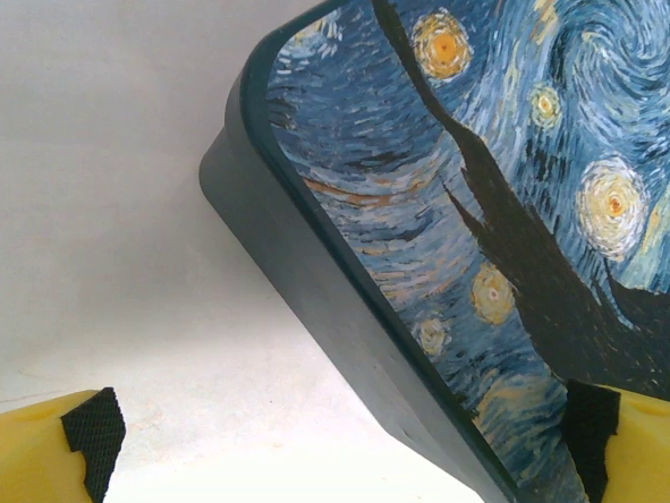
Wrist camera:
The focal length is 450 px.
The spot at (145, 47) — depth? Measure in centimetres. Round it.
13
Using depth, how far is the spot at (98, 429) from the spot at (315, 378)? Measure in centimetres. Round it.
7
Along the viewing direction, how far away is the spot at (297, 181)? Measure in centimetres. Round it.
7
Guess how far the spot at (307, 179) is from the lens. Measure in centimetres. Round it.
7
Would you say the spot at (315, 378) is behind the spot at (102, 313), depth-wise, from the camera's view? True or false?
True
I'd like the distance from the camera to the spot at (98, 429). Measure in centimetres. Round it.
9
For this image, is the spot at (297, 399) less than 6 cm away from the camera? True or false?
False
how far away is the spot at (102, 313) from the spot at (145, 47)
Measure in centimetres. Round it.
8
